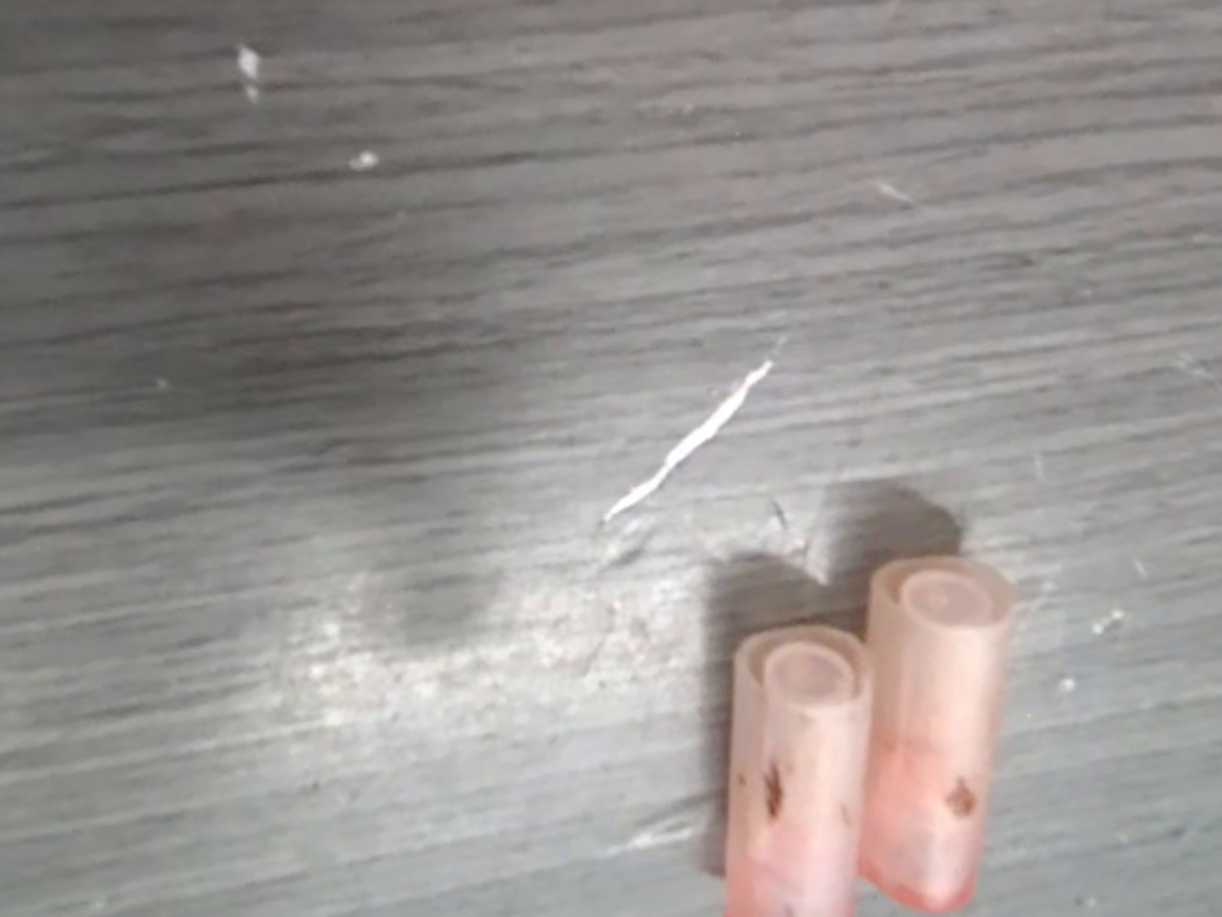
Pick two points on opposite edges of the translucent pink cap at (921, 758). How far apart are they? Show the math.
True size ≈ 3.7 cm
Edge pixels: (903, 903), (947, 557)
Size in the image = sqrt((947 - 903)^2 + (903 - 557)^2) = 349 px
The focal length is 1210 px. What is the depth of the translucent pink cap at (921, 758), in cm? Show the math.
Distance = focal length * true size / size in the image = 1210 * 3.7 / 349 = 12.8 cm
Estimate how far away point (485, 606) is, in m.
0.13
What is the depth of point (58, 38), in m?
0.10
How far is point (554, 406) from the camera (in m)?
0.12
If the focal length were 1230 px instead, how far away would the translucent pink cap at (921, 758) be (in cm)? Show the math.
Distance = focal length * true size / size in the image = 1230 * 3.7 / 349 = 13.0 cm
